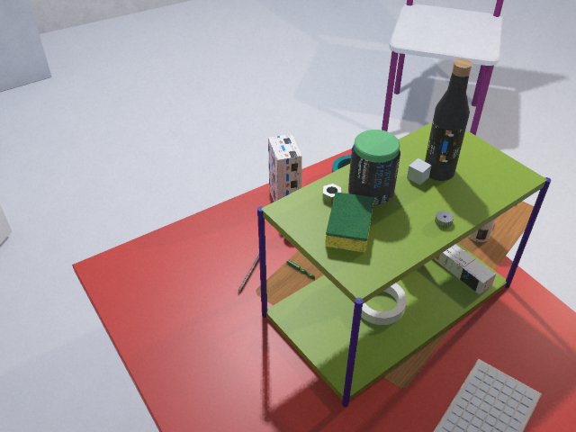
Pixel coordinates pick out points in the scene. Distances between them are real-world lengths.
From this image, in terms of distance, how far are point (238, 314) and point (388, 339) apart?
0.321 m

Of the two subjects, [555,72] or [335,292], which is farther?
[555,72]

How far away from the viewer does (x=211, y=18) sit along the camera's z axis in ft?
12.009

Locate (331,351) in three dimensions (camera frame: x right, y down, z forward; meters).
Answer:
(0.088, 0.272, 1.236)

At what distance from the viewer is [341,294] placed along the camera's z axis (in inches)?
52.80

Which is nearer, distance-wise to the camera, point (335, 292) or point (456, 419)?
point (456, 419)

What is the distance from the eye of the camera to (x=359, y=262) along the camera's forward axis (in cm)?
101.2

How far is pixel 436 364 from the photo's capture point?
123.5 cm

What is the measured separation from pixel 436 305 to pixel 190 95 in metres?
2.066

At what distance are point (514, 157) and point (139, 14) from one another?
7.639 feet

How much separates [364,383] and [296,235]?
34.3cm

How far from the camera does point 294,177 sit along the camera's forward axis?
1.487 metres

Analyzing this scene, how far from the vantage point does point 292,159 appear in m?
1.447

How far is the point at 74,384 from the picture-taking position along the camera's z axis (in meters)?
1.887

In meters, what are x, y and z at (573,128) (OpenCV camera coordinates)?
(1.330, -0.409, 2.868)

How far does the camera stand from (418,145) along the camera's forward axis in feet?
4.075
